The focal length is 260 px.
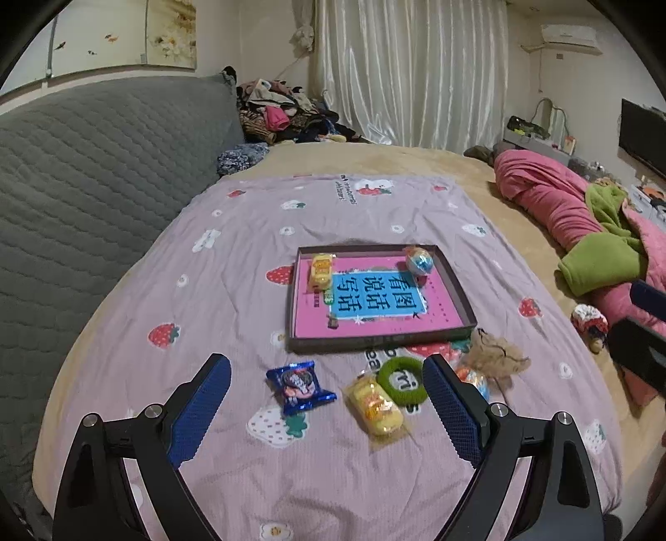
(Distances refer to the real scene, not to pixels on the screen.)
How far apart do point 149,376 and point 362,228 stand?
0.557m

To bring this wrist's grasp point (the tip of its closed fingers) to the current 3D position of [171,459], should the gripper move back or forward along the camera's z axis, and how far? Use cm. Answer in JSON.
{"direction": "back", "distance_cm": 7.9}

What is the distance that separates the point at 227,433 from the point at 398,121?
2.761m

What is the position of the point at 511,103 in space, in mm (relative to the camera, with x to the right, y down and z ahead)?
(2203, -2199, 1913)

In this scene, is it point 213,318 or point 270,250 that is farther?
point 270,250

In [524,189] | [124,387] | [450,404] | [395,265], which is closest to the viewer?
[450,404]

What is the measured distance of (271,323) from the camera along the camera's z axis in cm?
41.9

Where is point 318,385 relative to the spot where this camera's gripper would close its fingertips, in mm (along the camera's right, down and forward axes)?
(-13, 96, 187)

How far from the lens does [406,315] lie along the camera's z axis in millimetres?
429

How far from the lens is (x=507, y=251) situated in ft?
1.832

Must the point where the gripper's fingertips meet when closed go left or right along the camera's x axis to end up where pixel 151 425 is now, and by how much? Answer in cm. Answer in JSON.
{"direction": "left", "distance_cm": 5.6}

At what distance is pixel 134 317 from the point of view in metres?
0.399

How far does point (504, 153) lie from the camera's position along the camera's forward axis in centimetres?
80.6

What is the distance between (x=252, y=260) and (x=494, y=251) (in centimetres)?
59.1

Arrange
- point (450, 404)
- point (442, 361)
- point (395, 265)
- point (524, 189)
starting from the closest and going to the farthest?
1. point (450, 404)
2. point (442, 361)
3. point (395, 265)
4. point (524, 189)

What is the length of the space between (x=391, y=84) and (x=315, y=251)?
241.2 centimetres

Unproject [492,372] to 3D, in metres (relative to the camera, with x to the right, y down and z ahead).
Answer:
(0.229, 0.122, 0.293)

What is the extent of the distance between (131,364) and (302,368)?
0.296m

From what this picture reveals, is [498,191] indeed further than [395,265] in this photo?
Yes

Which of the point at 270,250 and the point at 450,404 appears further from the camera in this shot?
the point at 270,250

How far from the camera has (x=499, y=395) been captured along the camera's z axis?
0.954 ft

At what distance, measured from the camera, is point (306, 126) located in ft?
5.358

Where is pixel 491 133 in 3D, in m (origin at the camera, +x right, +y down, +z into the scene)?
(1.952, -1.828, 2.237)

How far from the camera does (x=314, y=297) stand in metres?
0.465

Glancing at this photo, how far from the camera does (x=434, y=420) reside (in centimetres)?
28.0

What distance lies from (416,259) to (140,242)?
0.745 m

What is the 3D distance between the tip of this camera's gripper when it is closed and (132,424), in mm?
99
